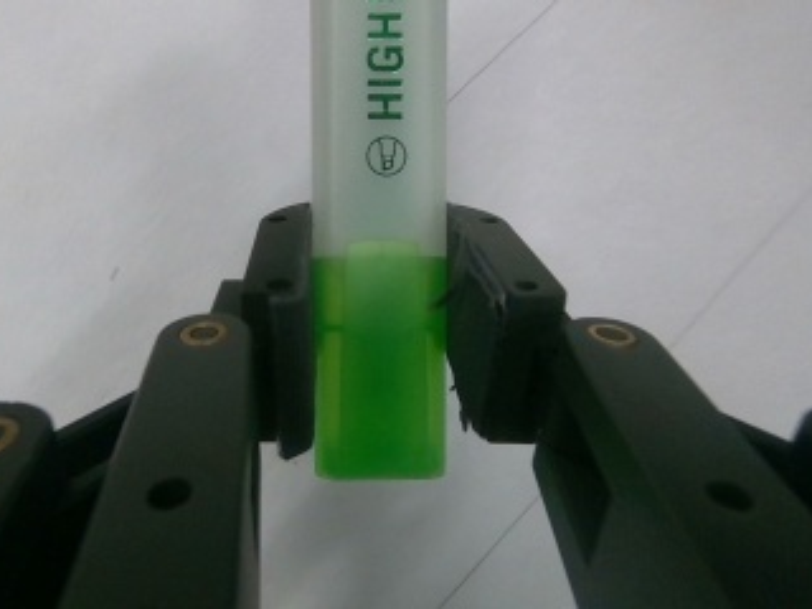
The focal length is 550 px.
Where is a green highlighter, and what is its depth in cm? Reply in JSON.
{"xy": [379, 255], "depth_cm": 8.9}
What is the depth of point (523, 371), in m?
0.082
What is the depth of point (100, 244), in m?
0.158
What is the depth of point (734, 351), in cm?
14.7
